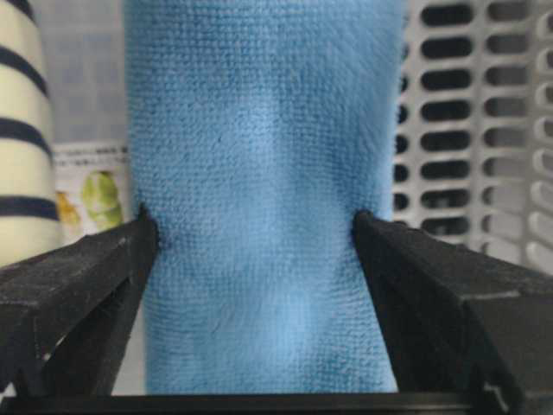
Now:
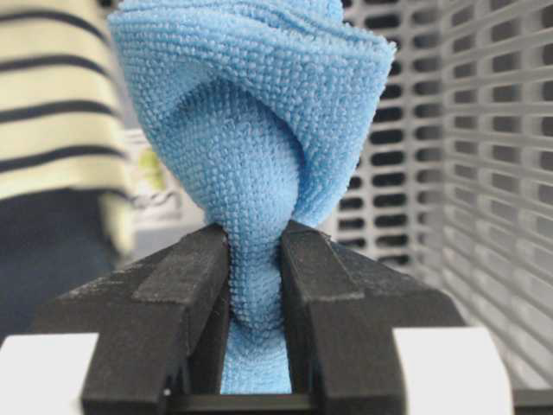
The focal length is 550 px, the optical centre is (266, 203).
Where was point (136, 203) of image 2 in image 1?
[60, 220]
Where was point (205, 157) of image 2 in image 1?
moved
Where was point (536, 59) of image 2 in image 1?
out of view
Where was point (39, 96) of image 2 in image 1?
out of view
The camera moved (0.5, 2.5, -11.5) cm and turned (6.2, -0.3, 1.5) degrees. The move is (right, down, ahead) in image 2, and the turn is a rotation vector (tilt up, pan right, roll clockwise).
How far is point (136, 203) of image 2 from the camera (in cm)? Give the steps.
In image 1: (60, 220)
Lens distortion: small
Without the rotation = (60, 220) rotated by (-6.2, 0.3, -1.5) degrees = (63, 285)
Shift in y = 285 − 203 = 82 px
Pixels from centre = 285 − 203 = 82 px
Depth = (focal length × move down − pixels from centre × move ahead) ÷ shift = (550 × 2.5 − 82 × (-11.5)) ÷ 82 = (1375 − (-943)) ÷ 82 = 2318 ÷ 82 = 28.3 cm
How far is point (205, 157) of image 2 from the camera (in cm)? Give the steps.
In image 1: it moved, so can't triangulate
Depth ≈ 13.3 cm
